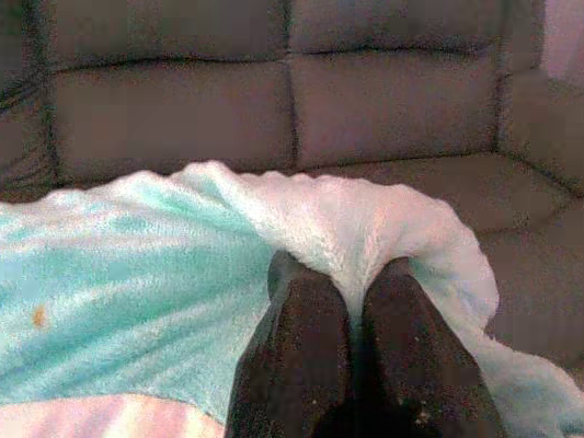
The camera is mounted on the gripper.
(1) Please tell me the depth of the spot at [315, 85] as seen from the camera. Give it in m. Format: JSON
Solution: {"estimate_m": 1.034}
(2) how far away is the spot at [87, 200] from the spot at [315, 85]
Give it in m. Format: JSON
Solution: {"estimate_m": 0.962}
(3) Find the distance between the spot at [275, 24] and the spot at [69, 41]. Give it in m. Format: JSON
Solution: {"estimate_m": 0.438}
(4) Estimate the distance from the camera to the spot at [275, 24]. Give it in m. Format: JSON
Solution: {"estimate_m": 0.986}
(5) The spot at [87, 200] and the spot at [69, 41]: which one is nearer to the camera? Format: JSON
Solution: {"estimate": "spot at [87, 200]"}
